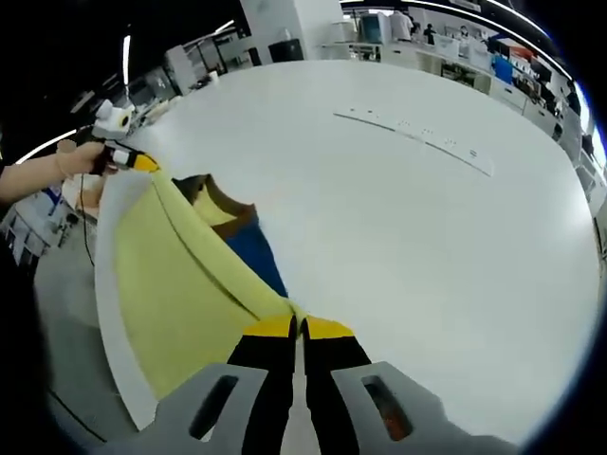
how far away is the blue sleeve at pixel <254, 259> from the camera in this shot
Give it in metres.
approx. 0.181 metres
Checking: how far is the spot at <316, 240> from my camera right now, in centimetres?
approx. 18.8 centimetres
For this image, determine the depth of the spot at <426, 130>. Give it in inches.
approx. 10.0 inches
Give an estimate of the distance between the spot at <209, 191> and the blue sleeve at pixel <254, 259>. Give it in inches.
approx. 5.5 inches
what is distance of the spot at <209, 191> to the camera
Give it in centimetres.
approx. 25.8 centimetres
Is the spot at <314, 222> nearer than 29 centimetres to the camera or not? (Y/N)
Y
